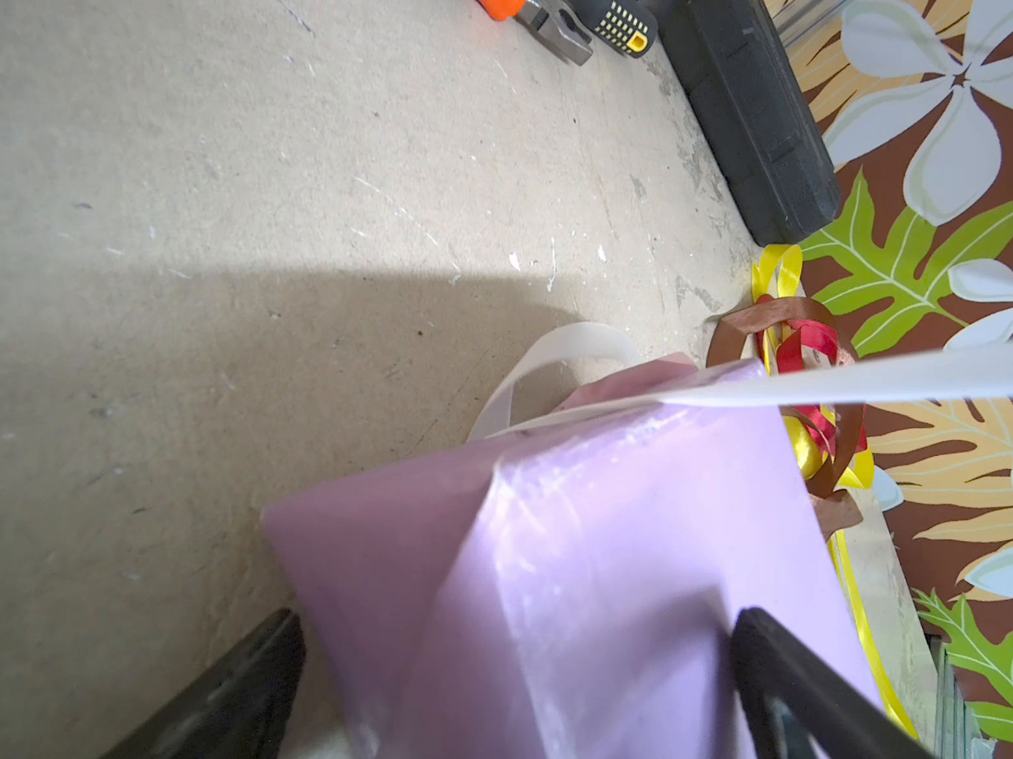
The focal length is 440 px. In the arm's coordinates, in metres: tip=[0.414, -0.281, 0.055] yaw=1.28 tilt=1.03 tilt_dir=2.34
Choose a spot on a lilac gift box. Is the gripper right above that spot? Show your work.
Lilac gift box: pixel (611, 585)
Where the gripper would land: (523, 635)
Error right in the picture: about -0.005 m (measured in the arm's xy plane; from this camera angle, the point appears right of the landing spot)
Error up in the picture: about 0.009 m
Picture right, in the arm's axes = (cos(yaw), sin(yaw)) = (cos(1.28), sin(1.28)) = (0.287, 0.958)
Picture up, in the arm's axes = (-sin(yaw), cos(yaw)) = (-0.958, 0.287)
Move = error right * picture right + error up * picture up = -0.005 * (0.287, 0.958) + 0.009 * (-0.958, 0.287) = (-0.010, -0.002) m
Target = tip + move = (0.414, -0.281) + (-0.010, -0.002) = (0.404, -0.283) m
Length of the move = sqrt((-0.010)^2 + (-0.002)^2) = 0.010 m
Lined up (within 0.02 m)? 0.010 < 0.02, so yes
